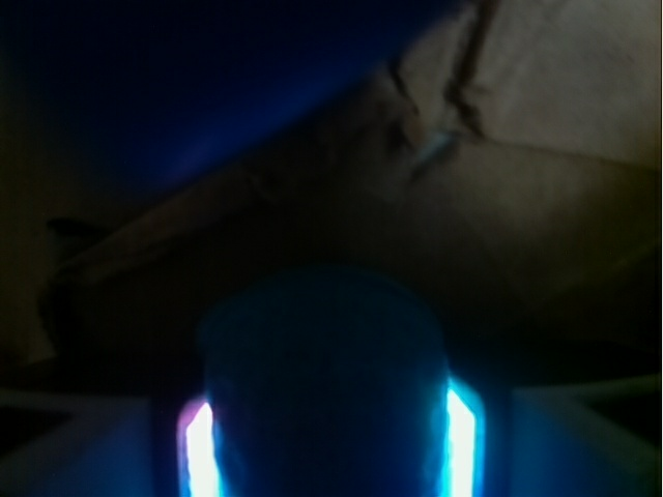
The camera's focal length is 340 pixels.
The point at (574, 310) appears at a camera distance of 0.057 meters.
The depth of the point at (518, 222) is 0.050 meters.
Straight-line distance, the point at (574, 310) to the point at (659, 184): 0.024 meters.
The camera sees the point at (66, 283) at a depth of 0.050 meters.
